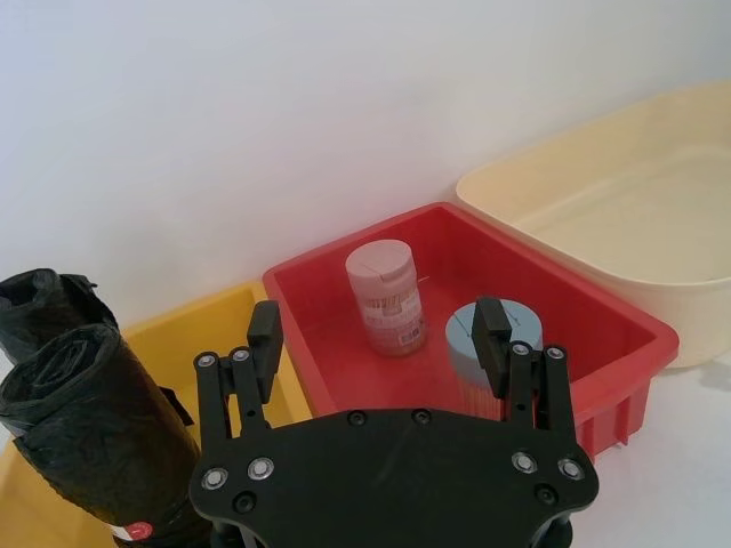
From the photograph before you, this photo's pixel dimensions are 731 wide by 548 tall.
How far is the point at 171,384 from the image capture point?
1.190 feet

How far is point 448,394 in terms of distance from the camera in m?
0.319

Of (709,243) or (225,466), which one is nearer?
(225,466)

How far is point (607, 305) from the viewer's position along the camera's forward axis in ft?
0.832

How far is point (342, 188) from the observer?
0.401 meters

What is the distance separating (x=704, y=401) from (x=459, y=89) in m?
0.308

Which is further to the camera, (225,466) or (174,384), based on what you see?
(174,384)

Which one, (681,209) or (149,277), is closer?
(149,277)

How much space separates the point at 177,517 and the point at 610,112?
21.52 inches

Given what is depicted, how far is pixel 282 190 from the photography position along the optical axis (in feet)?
1.237

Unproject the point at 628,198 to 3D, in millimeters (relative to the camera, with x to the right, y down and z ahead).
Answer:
(288, -83, 485)

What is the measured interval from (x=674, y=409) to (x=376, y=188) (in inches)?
11.06

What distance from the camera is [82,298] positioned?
24.1cm

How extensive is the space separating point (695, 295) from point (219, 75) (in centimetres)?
33.7

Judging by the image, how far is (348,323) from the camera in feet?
1.326

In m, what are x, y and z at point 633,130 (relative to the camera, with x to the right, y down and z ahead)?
(0.305, -0.163, 0.505)

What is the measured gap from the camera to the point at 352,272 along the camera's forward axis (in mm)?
324

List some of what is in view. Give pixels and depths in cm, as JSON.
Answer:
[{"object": "stickered roll", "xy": [97, 438], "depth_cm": 15.2}, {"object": "garbage bag", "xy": [46, 299], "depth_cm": 21.9}, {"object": "red-and-white sticker", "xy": [138, 531], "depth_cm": 17.6}]
